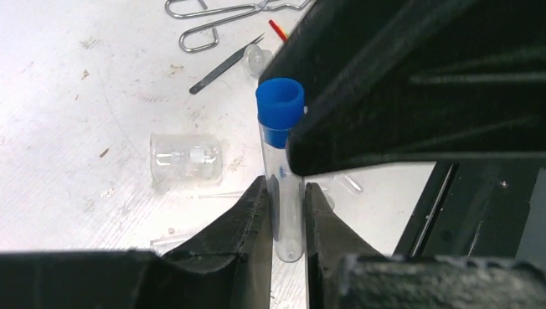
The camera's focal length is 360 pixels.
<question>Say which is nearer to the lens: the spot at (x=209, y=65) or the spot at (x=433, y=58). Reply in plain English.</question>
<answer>Pretty sure it's the spot at (x=433, y=58).</answer>
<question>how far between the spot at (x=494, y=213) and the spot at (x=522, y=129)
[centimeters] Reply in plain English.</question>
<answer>My estimate is 47.9 cm.</answer>
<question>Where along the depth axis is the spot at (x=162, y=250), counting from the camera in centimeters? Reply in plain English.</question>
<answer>Approximately 39.2 cm.</answer>
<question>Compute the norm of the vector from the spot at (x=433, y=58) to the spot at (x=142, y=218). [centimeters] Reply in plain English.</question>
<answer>Estimated: 37.2 cm.</answer>
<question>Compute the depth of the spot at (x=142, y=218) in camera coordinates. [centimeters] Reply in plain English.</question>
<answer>Approximately 39.6 cm.</answer>
